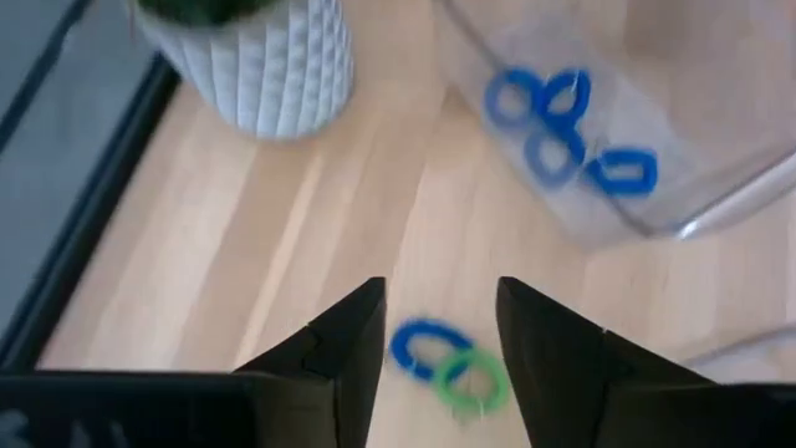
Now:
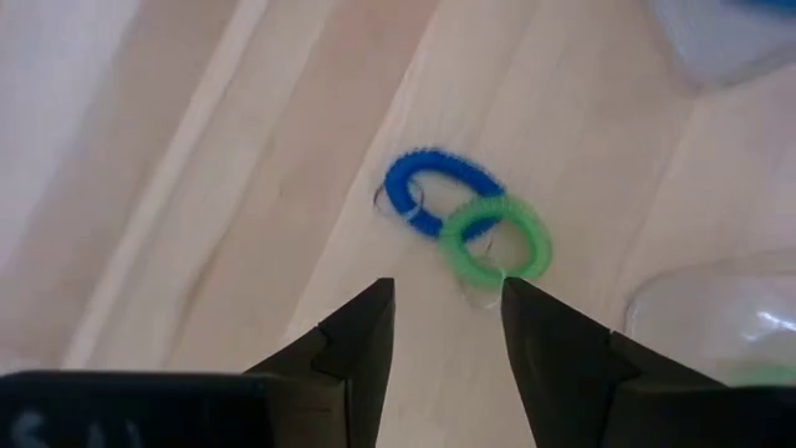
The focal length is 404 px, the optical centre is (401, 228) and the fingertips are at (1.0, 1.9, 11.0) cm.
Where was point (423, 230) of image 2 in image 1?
[419, 376]
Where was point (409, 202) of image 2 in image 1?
[408, 358]
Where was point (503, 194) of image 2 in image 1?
[471, 347]
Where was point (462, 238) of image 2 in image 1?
[447, 378]
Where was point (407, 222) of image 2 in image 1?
[408, 372]
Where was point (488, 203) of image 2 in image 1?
[460, 354]
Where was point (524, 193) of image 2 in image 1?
[486, 340]
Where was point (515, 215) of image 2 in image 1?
[481, 358]
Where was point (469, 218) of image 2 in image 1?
[451, 364]
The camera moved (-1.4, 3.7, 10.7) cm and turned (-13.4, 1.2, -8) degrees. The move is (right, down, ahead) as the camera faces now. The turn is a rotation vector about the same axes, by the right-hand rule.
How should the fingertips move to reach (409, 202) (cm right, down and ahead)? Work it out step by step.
Match in image 1: (408, 358)
Lens distortion: small
With the camera's turn undone = (408, 358) rotated by (13.4, -1.2, 8) degrees = (388, 259)
Shift in y = 259 − 202 = 57 px
Pixels from centre = 259 − 228 = 31 px
Depth = (focal length × move down − pixels from centre × move ahead) / shift = (404 × 3.7 − 31 × 10.7) / 57 = (1494.8 − 331.7) / 57 = 1163.1 / 57 = 20.4 cm
Right of the camera = (x − centre x) × depth / focal length = (409 − 401) × 20.4 / 404 = 0.4 cm
Down from the camera = (y − centre y) × depth / focal length = (202 − 228) × 20.4 / 404 = -1.3 cm
Offset = (right, down, depth) − fingertips = (0.4, -1.3, 20.4) − (1.0, 1.9, 11.0) = (-0.6, -3.2, 9.4) cm
Is that point where the fingertips would close? no
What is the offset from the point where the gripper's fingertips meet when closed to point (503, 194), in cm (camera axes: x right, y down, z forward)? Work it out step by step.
Match in image 1: (471, 347)
Lens distortion: small
With the camera's turn undone = (471, 347) rotated by (13.4, -1.2, 8) degrees = (450, 257)
Shift in y = 257 − 194 = 63 px
Pixels from centre = 257 − 228 = 29 px
Depth = (focal length × move down − pixels from centre × move ahead) / shift = (404 × 3.7 − 29 × 10.7) / 63 = (1494.8 − 310.3) / 63 = 1184.5 / 63 = 18.8 cm
Right of the camera = (x − centre x) × depth / focal length = (503 − 401) × 18.8 / 404 = 4.7 cm
Down from the camera = (y − centre y) × depth / focal length = (194 − 228) × 18.8 / 404 = -1.6 cm
Offset = (right, down, depth) − fingertips = (4.7, -1.6, 18.8) − (1.0, 1.9, 11.0) = (3.7, -3.5, 7.8) cm
Is that point where the fingertips would close? no
